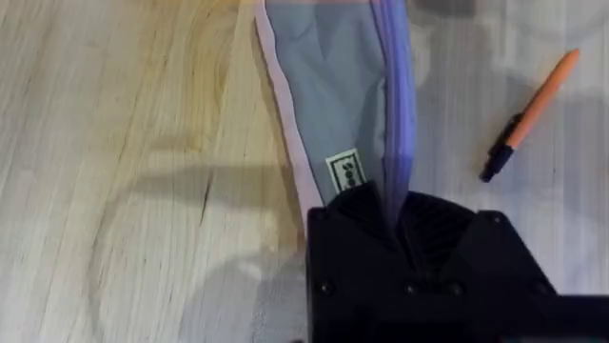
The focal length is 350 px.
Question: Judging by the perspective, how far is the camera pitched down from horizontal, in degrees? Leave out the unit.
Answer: 78

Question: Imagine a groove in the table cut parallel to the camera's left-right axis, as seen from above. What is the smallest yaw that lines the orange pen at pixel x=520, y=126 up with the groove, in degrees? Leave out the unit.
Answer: 49

